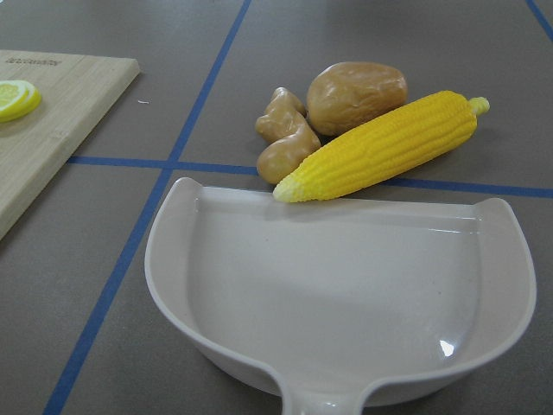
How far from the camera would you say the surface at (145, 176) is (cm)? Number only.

34.7

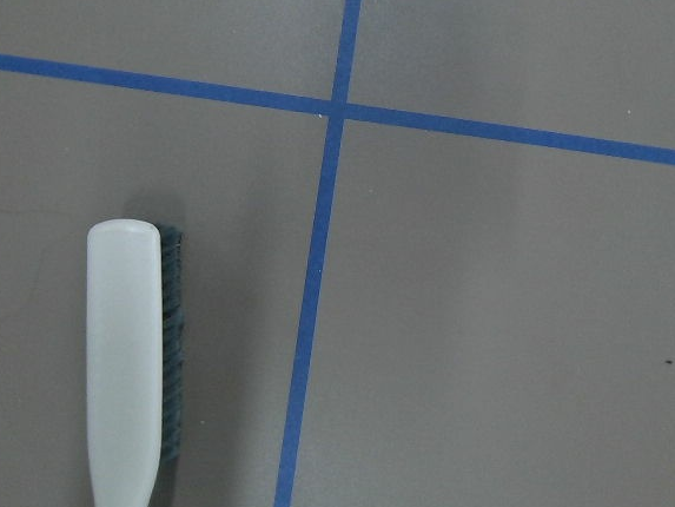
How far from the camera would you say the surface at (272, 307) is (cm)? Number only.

34.2

